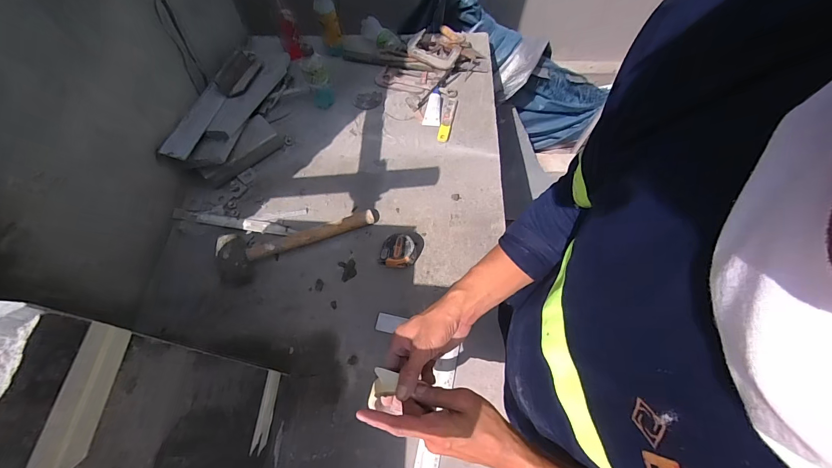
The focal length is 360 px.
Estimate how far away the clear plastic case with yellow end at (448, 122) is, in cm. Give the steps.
Opposite edges: (451, 97), (443, 142)
Actual span ≈ 12.0 cm
Apparent span = √((451 − 443)² + (142 − 97)²) = 46 px
Distance from the camera = focal length × actual span / apparent span = 360 × 12.0 / 46 = 93.9 cm
